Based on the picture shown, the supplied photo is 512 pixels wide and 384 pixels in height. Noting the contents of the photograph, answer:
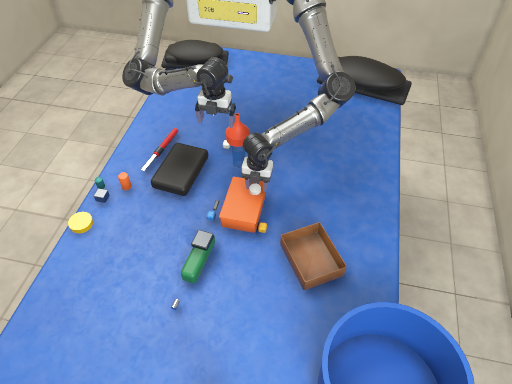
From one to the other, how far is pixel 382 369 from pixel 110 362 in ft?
2.38

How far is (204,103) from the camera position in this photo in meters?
1.34

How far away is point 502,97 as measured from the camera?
2.61 m

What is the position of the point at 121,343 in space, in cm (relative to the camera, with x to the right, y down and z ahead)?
(-37.2, 41.9, 119.8)

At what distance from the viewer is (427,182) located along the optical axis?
8.536ft

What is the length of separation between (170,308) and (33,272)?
128.9cm

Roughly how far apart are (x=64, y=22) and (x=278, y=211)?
320.9cm

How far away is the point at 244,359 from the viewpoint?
1.17m

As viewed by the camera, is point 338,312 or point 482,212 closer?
point 338,312

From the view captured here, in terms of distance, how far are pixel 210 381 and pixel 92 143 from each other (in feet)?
6.88

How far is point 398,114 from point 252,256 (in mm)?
932

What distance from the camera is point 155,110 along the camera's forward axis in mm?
1850

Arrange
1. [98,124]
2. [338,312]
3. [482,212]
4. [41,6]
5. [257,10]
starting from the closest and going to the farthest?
[338,312] < [257,10] < [482,212] < [98,124] < [41,6]

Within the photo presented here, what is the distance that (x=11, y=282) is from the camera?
216.6 centimetres

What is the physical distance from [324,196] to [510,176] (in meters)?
1.36

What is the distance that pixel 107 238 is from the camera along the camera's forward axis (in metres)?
1.42

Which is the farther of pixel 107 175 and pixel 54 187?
pixel 54 187

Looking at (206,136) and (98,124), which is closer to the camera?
(206,136)

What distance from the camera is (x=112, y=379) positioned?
1.14 meters

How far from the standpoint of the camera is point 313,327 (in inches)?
48.34

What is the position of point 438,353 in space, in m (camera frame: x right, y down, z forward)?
(0.455, 0.403, 1.081)

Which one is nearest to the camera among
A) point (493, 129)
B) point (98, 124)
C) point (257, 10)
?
point (257, 10)

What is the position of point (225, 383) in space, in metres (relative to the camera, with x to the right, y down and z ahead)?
(-0.079, 0.499, 1.130)
